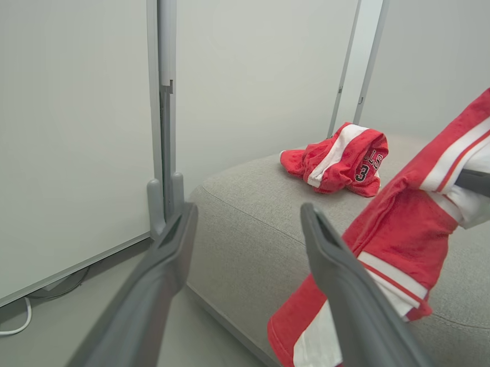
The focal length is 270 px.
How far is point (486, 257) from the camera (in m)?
0.376
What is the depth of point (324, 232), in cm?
8.4
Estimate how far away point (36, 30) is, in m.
0.450
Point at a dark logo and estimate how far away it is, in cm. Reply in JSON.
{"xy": [362, 172], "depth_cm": 47.4}
